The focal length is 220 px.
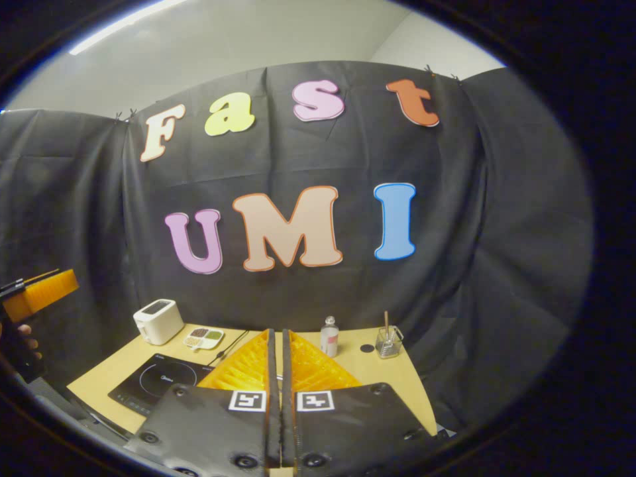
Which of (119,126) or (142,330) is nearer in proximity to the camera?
(142,330)

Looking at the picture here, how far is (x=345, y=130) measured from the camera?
66.0cm

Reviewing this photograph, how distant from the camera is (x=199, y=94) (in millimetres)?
633

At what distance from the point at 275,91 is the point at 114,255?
1.126 m

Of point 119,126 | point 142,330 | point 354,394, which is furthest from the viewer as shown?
point 119,126

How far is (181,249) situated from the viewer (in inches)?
28.86

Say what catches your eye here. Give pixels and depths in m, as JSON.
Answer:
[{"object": "small bottle", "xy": [328, 336], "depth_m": 0.619}, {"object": "small divided dish", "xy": [204, 338], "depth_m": 0.654}, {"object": "cooktop", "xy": [154, 384], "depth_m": 0.305}, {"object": "stick", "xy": [386, 323], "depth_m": 0.644}, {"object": "white box-shaped appliance", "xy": [158, 321], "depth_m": 0.569}]

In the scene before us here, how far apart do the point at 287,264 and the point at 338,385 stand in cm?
67.4

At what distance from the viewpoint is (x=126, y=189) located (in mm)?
697

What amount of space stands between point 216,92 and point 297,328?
1.211 metres

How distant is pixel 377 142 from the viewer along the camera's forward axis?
66.4cm

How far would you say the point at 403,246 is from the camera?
28.50 inches

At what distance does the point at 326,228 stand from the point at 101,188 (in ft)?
3.616

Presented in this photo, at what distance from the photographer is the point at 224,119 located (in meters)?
0.657

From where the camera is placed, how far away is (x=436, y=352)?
2.630 ft

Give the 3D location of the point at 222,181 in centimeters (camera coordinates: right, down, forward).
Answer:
(-34.3, -24.2, 69.3)

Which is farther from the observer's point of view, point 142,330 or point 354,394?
point 142,330

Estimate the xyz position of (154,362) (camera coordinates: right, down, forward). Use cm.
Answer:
(-47.8, 44.2, 39.4)
